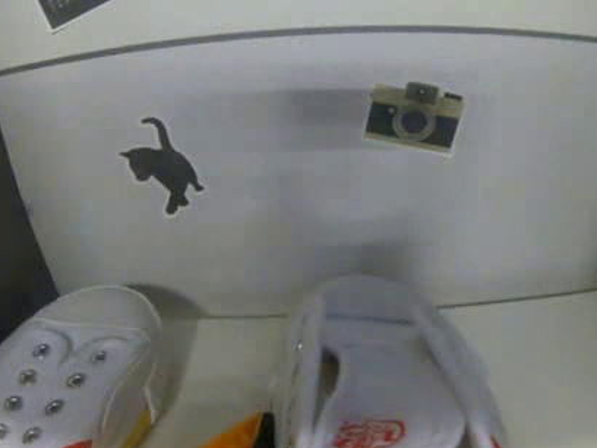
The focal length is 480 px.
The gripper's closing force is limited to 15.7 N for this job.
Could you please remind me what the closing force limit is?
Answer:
15.7 N
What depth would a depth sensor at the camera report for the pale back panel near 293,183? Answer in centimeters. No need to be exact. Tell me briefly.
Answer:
About 23 cm from the camera.
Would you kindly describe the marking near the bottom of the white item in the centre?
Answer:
A red printed logo
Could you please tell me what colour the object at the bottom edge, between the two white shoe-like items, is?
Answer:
Orange
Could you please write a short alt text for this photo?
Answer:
Two white shoe-like items sit in front of a pale panel decorated with stickers.
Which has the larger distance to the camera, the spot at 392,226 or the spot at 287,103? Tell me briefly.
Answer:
The spot at 392,226 is farther.
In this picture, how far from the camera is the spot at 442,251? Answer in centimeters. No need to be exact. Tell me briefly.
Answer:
Roughly 25 cm.
